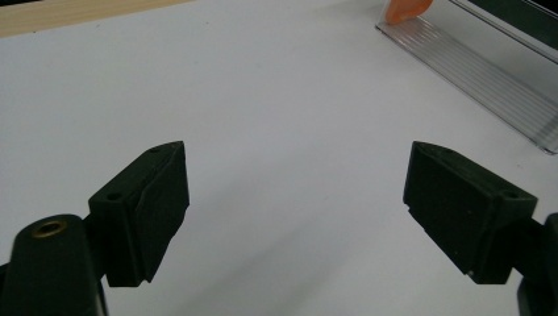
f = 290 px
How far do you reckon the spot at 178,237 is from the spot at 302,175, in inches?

4.1 in

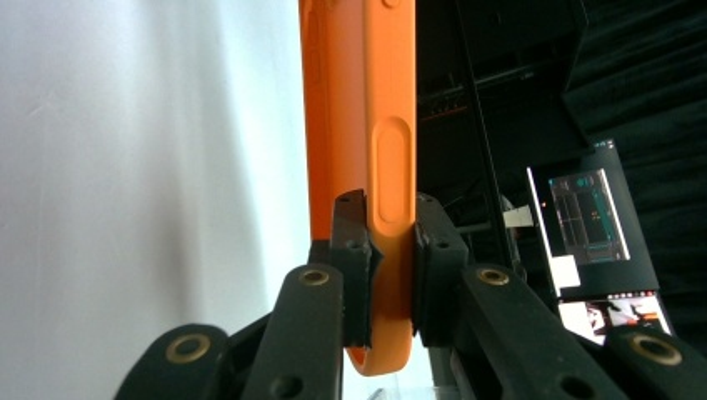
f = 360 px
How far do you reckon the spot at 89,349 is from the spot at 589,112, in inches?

96.5 in

